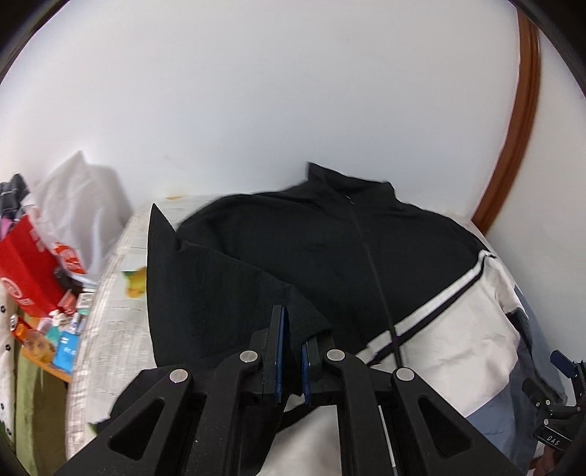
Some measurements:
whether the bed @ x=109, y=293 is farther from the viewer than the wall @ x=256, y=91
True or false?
False.

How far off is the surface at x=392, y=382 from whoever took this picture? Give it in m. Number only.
0.059

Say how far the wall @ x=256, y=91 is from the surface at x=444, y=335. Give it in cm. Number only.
47.4

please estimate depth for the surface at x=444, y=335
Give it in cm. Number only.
24.7

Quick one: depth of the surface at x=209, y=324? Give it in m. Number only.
0.178

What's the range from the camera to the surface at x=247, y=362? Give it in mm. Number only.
70

